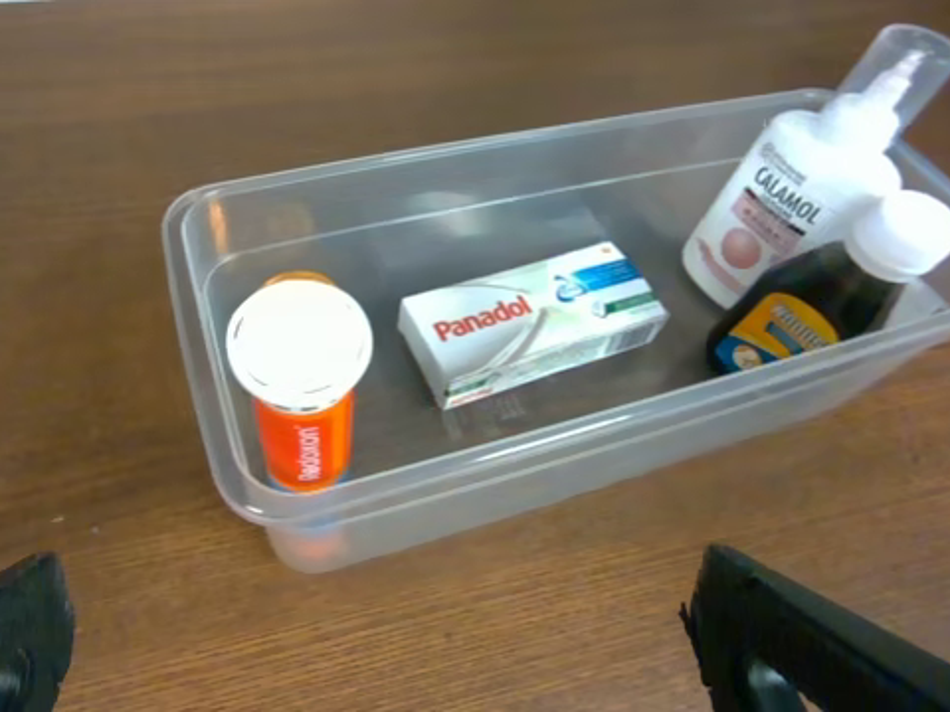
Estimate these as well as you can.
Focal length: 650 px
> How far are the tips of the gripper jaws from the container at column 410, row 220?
20.7 cm
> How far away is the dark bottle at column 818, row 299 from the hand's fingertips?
25.2 cm
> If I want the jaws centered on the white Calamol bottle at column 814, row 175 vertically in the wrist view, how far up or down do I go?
Up: 2.1 cm
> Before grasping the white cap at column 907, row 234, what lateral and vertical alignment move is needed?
Right: 18.8 cm, up: 1.1 cm
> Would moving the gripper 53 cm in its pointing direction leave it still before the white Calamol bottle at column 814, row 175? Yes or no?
No
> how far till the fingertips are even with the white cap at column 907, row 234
15.5 cm
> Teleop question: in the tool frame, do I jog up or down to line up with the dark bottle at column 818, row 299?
Down
